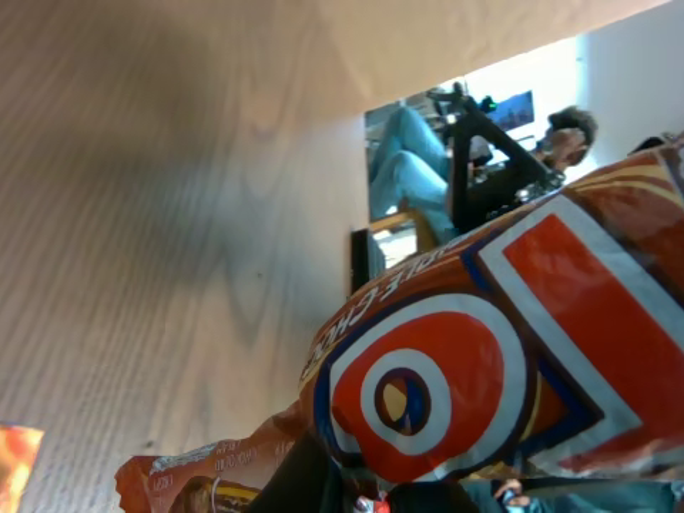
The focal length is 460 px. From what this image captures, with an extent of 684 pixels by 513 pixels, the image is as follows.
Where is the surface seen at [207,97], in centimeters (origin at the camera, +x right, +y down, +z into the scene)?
(-9.5, -11.2, 32.9)

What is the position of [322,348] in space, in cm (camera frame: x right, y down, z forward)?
(-0.3, 1.6, 8.1)

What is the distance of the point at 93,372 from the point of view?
186 millimetres

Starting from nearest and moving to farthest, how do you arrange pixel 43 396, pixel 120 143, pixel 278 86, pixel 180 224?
pixel 43 396 < pixel 120 143 < pixel 180 224 < pixel 278 86

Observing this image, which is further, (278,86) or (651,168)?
(278,86)

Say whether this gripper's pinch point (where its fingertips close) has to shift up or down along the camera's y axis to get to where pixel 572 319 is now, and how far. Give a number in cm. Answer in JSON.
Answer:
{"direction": "up", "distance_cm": 2.6}

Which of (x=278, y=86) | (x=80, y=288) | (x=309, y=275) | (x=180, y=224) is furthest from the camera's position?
(x=278, y=86)

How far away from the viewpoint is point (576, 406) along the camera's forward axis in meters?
0.06

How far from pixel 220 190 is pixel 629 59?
291.6 centimetres

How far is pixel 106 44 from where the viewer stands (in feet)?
0.81

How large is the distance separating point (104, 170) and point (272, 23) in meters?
0.34

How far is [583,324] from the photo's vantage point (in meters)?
0.06

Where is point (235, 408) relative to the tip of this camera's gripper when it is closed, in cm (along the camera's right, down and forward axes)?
(-6.1, 5.1, 16.5)

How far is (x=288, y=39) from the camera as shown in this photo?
1.745ft

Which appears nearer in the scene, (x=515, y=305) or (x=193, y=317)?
(x=515, y=305)

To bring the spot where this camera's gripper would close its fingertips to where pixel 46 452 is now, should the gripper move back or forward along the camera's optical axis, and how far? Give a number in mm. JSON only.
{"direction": "forward", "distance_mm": 66}

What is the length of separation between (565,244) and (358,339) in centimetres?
3.4

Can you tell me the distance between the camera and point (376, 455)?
0.07 metres

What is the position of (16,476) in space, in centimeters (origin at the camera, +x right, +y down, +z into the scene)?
(-10.4, 7.1, 15.0)

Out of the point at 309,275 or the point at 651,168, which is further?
the point at 309,275

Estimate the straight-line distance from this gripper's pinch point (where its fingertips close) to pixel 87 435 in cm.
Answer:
13.2

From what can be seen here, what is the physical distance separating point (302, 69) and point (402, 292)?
535mm

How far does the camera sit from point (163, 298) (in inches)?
9.18

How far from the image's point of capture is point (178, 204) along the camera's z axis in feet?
0.88

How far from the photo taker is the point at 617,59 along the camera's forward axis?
2483 mm

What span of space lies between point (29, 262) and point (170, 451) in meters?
0.10

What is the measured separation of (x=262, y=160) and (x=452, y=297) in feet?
1.10
